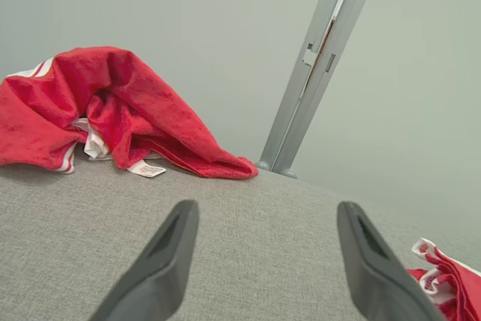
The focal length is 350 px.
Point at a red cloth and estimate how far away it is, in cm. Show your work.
Location: (94, 82)
Opposite edges: (116, 165), (120, 49)
Apparent size = sqrt((120 - 116)**2 + (165 - 49)**2) = 116 px
Actual size ~ 10.6 cm
Depth = focal length * actual size / apparent size = 350 * 10.6 / 116 = 32.0 cm
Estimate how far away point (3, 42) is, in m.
0.647
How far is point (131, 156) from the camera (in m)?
0.350
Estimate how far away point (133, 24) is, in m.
0.635
